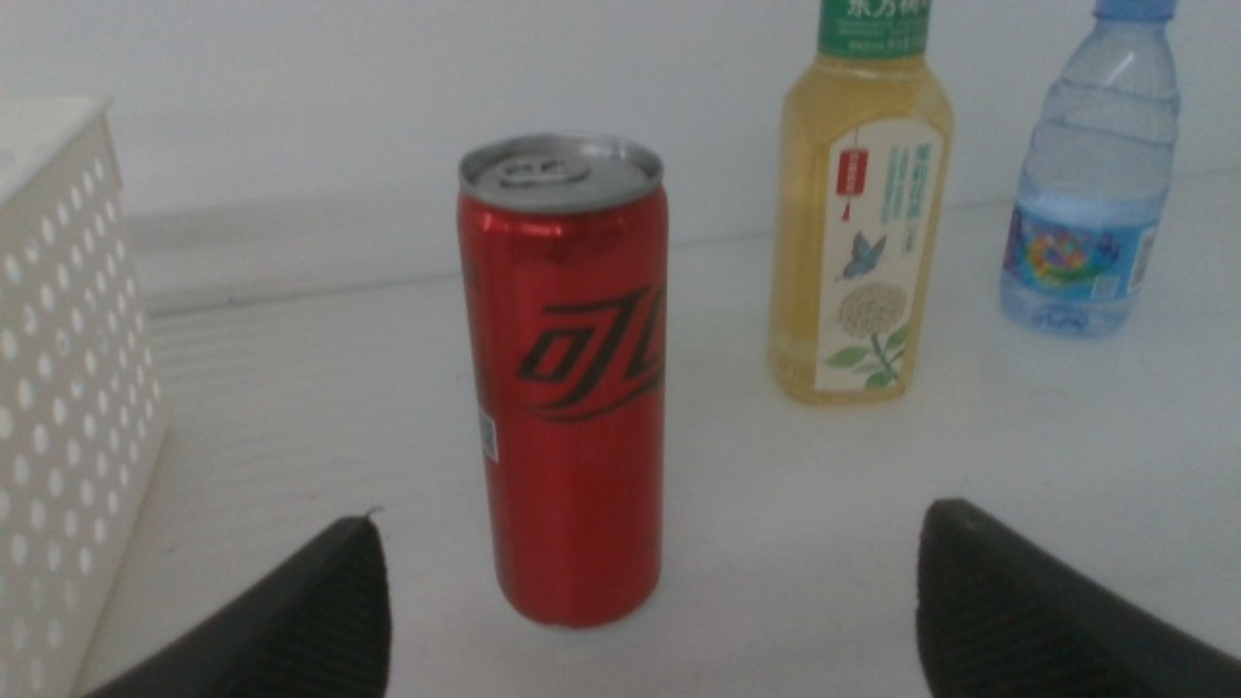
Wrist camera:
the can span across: 5.2 cm
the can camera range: 20.7 cm
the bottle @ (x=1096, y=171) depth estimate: 39.2 cm
